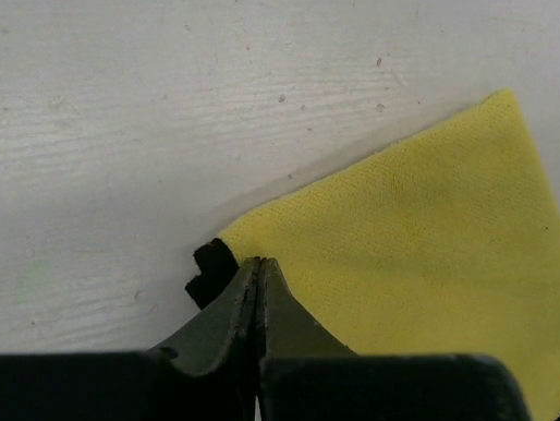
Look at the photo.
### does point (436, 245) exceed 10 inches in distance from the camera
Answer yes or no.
No

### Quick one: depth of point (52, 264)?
Roughly 6.2 inches

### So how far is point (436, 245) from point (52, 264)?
Roughly 5.8 inches

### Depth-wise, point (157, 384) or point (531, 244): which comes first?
Point (157, 384)

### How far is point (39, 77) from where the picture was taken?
Roughly 5.9 inches

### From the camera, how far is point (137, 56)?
Roughly 6.1 inches

